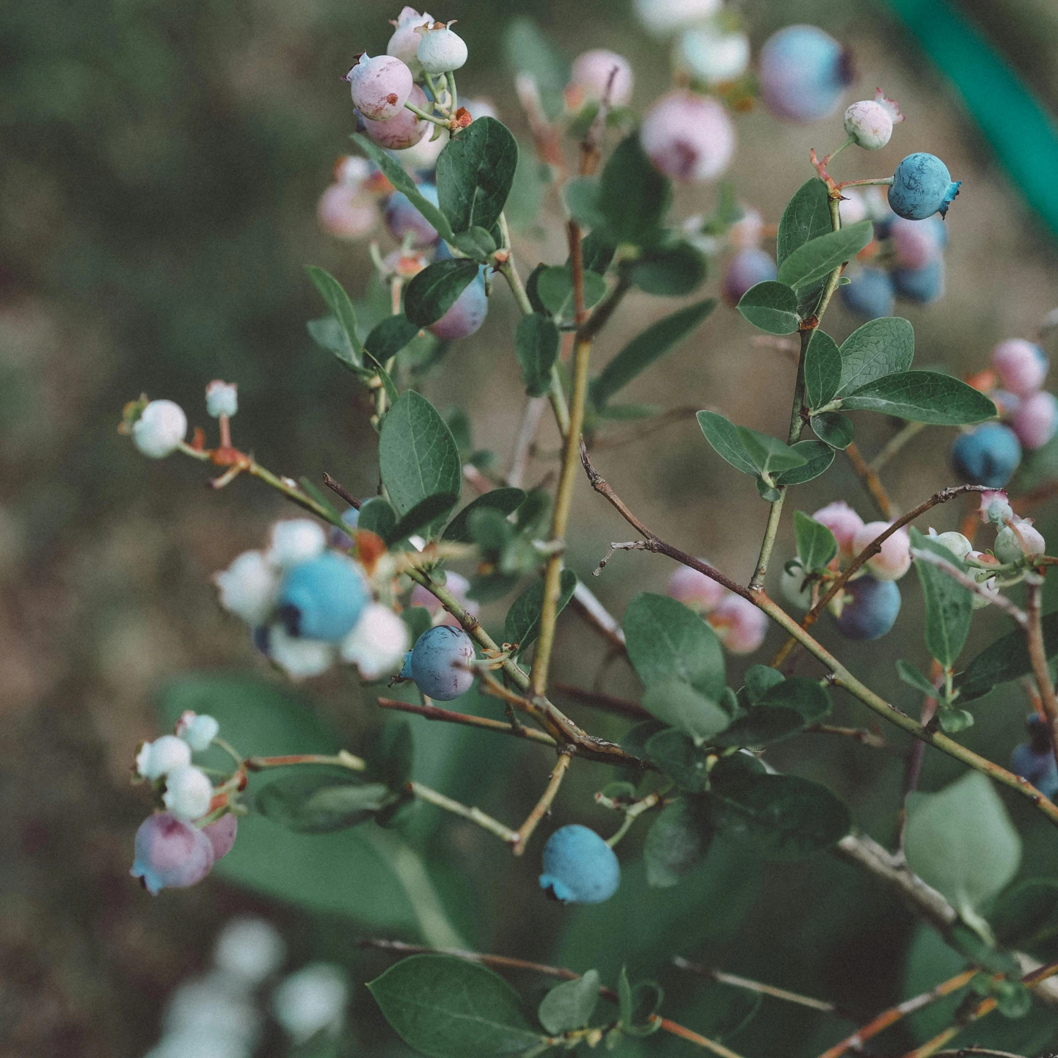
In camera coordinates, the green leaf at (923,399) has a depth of 22.6 centimeters.
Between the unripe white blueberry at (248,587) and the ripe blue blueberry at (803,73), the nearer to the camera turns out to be the unripe white blueberry.
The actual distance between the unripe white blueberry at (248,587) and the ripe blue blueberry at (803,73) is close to 11.4 centimeters.
